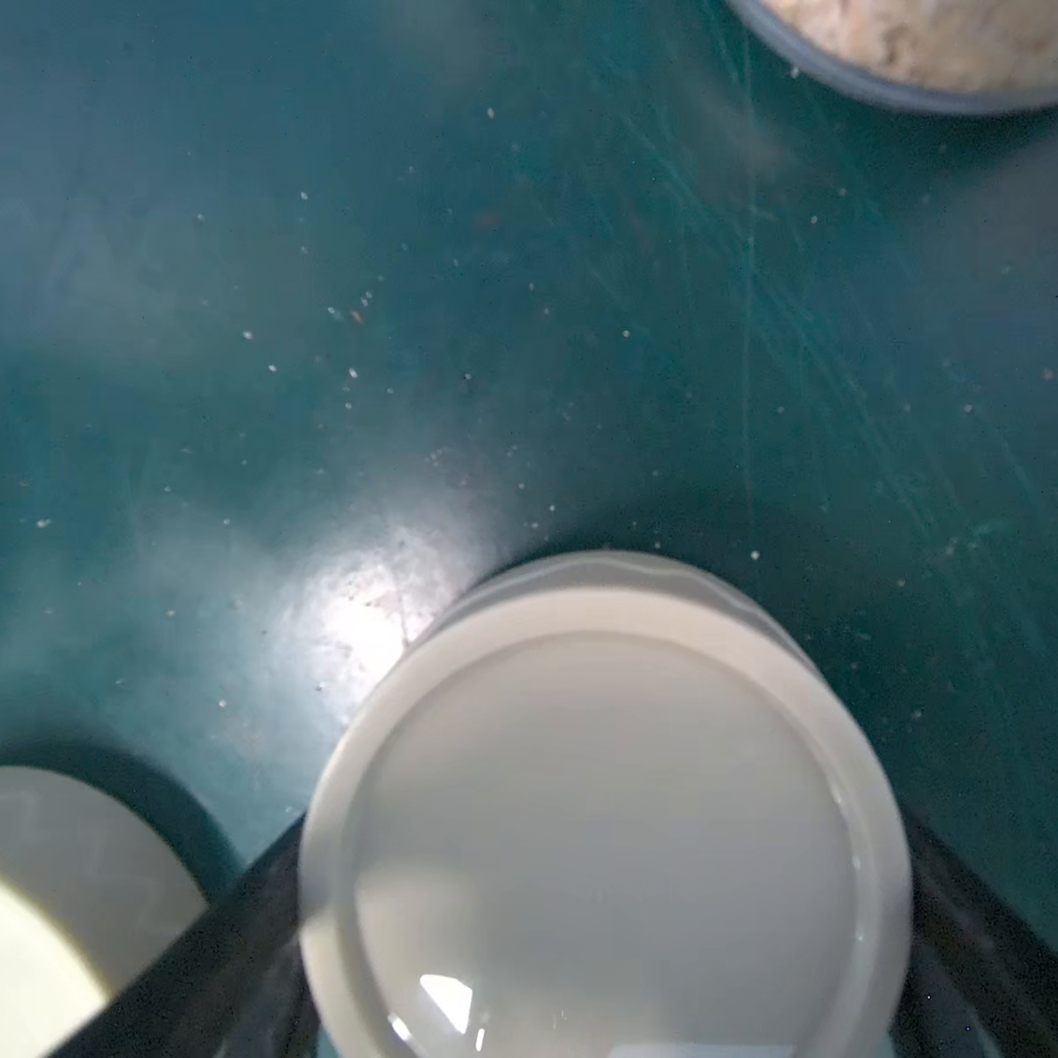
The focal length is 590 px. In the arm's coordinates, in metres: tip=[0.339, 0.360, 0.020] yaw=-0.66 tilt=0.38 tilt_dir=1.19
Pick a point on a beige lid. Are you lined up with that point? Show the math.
Beige lid: at (607, 815)
Where the gripper would land: (590, 832)
Offset right in the picture ≈ 0.004 m
Offset up in the picture ≈ 0.017 m
Picture right, in the arm's axes = (cos(yaw), sin(yaw)) = (cos(-0.66), sin(-0.66)) = (0.790, -0.613)
Picture up, in the arm's axes = (-sin(yaw), cos(yaw)) = (0.613, 0.790)
Move = offset right × picture right + offset up × picture up = 0.004 × (0.790, -0.613) + 0.017 × (0.613, 0.790) = (0.014, 0.011) m
Goal = tip + move = (0.339, 0.360) + (0.014, 0.011) = (0.353, 0.371) m
Length of the move = √(0.014² + 0.011²) = 0.018 m
Lined up (within 0.02 m)? 0.018 < 0.02, so yes
